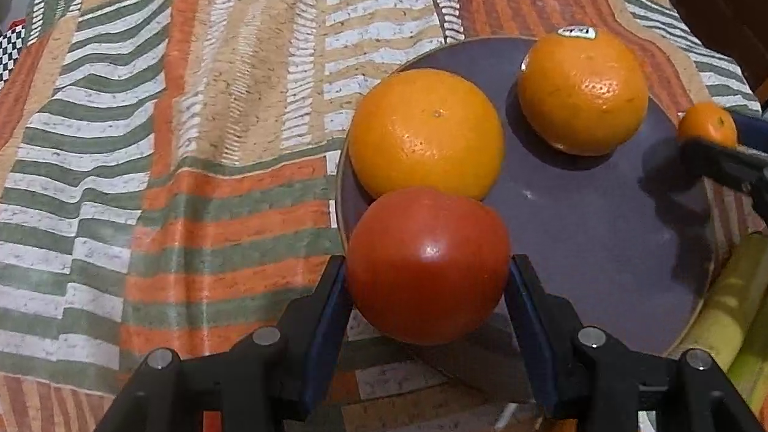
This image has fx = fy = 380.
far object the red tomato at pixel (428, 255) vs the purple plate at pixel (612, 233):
The purple plate
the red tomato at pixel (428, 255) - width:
4 cm
